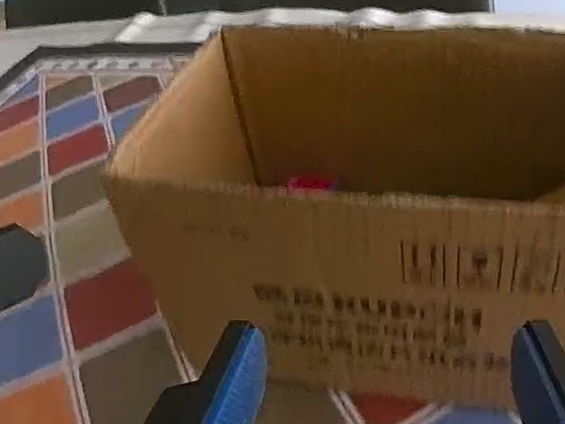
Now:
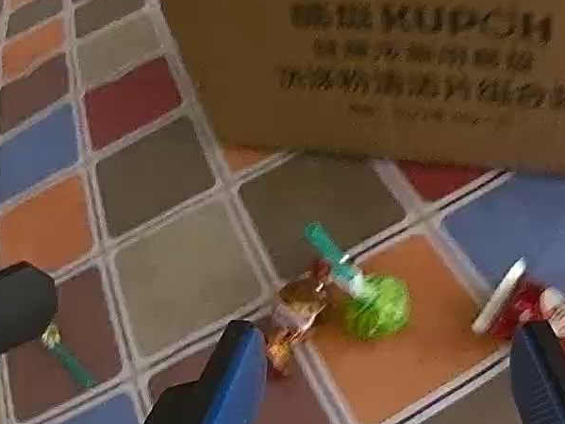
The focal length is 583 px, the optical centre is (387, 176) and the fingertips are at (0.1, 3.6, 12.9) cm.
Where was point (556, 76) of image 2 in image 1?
[486, 348]
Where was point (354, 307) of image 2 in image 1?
out of view
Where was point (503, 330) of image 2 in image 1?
out of view
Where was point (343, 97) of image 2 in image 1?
[301, 349]
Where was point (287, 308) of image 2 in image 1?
out of view
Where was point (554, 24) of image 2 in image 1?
[483, 315]
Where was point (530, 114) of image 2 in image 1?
[465, 373]
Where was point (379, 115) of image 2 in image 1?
[333, 363]
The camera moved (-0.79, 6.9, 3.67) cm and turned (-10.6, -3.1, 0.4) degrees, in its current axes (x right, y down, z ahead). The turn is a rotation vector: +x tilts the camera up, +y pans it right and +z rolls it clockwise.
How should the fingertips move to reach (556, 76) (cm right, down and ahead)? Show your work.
Match in image 1: (486, 348)
Lens distortion: too large to triangulate
Estimated depth ≈ 21.9 cm
Right of the camera ≈ 6.6 cm
Down from the camera ≈ -3.9 cm
Offset = (right, down, depth) - fingertips = (6.6, -3.9, 21.9) - (0.1, 3.6, 12.9) = (6.5, -7.5, 9.0) cm
If I closed now, would that point be between the fingertips? no
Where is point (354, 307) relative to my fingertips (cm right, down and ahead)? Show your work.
Match in image 1: out of view, so can't triangulate
Estimated depth ≈ 21.7 cm
Right of the camera = (x - centre x) * depth / focal length = (354 - 387) * 21.7 / 583 = -1.2 cm
Down from the camera = (y - centre y) * depth / focal length = (307 - 176) * 21.7 / 583 = 4.9 cm
Offset = (right, down, depth) - fingertips = (-1.2, 4.9, 21.7) - (0.1, 3.6, 12.9) = (-1.3, 1.3, 8.8) cm
If I closed now, would that point be between the fingertips? no
